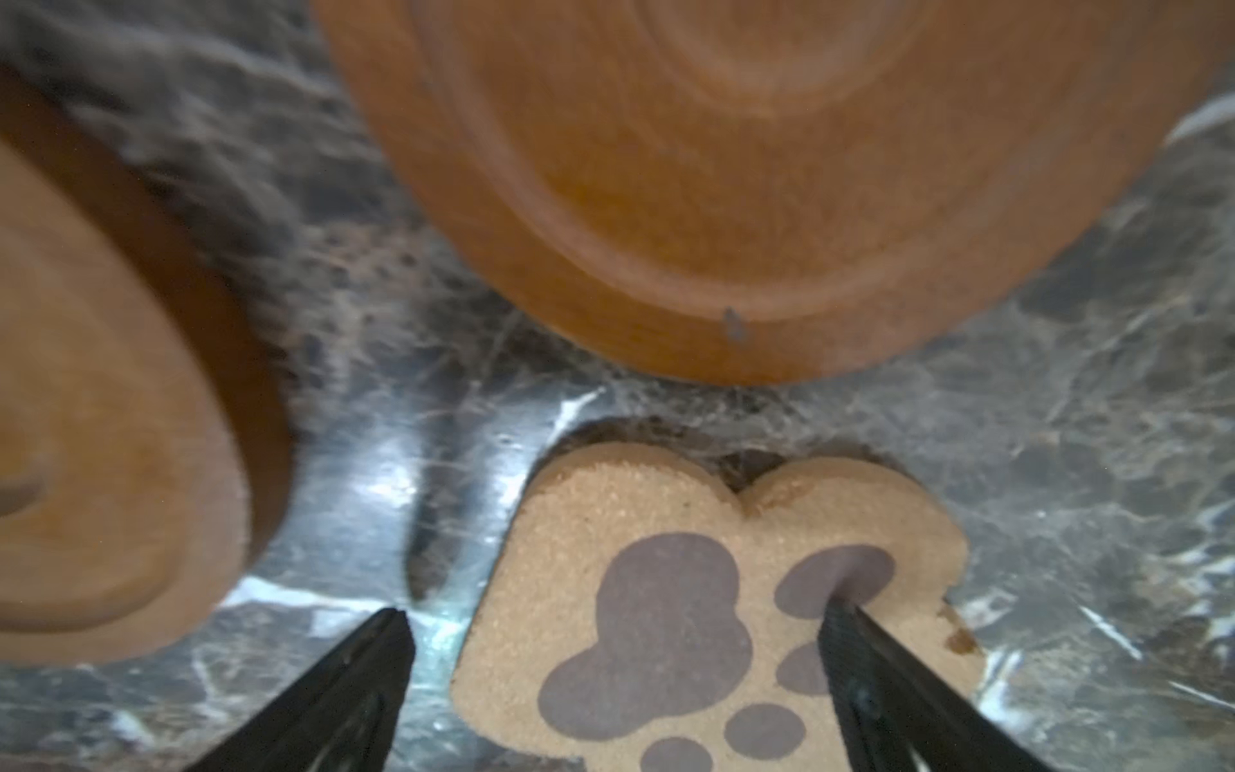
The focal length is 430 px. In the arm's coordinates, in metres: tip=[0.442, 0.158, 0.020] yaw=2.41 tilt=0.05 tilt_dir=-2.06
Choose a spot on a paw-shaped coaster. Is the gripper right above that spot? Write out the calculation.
Paw-shaped coaster: at (640, 657)
Going straight down, the gripper lands at: (612, 624)
Offset right in the image ≈ 0.006 m
Offset up in the image ≈ -0.012 m
Image right, in the arm's axes = (cos(yaw), sin(yaw)) = (cos(2.41), sin(2.41)) = (-0.744, 0.668)
Image up, in the arm's axes = (-sin(yaw), cos(yaw)) = (-0.668, -0.744)
Move = offset right × image right + offset up × image up = 0.006 × (-0.744, 0.668) + (-0.012) × (-0.668, -0.744) = (0.004, 0.013) m
Target = tip + move = (0.442, 0.158) + (0.004, 0.013) = (0.446, 0.171) m
Distance to move = √(0.004² + 0.013²) = 0.014 m
Lined up (within 0.02 m)? 0.014 < 0.02, so yes
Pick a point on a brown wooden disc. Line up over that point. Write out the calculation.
Brown wooden disc: at (748, 188)
Going straight down, the gripper lands at: (612, 624)
Offset right in the image ≈ 0.018 m
Offset up in the image ≈ 0.083 m
Image right, in the arm's axes = (cos(yaw), sin(yaw)) = (cos(2.41), sin(2.41)) = (-0.744, 0.668)
Image up, in the arm's axes = (-sin(yaw), cos(yaw)) = (-0.668, -0.744)
Move = offset right × image right + offset up × image up = 0.018 × (-0.744, 0.668) + 0.083 × (-0.668, -0.744) = (-0.069, -0.050) m
Target = tip + move = (0.442, 0.158) + (-0.069, -0.050) = (0.373, 0.108) m
Distance to move = √((-0.069)² + (-0.050)²) = 0.085 m
Lined up before moving (within 0.02 m)? 0.085 ≥ 0.02, so no
